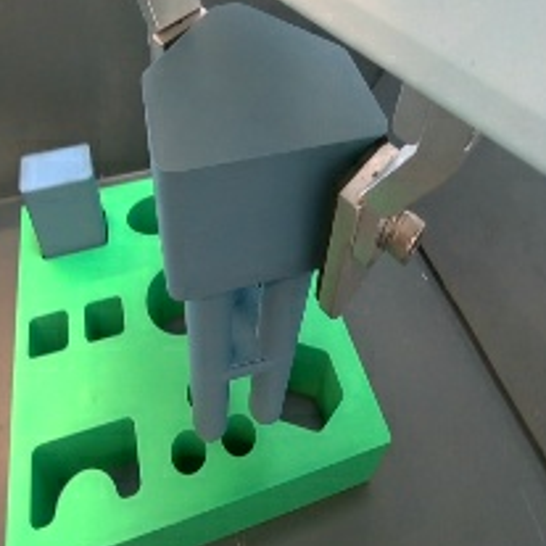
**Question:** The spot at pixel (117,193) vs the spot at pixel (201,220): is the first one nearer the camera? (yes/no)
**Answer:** no

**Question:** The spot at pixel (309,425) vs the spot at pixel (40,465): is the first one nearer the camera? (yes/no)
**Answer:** no

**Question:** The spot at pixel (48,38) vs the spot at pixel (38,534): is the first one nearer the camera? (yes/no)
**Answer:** no

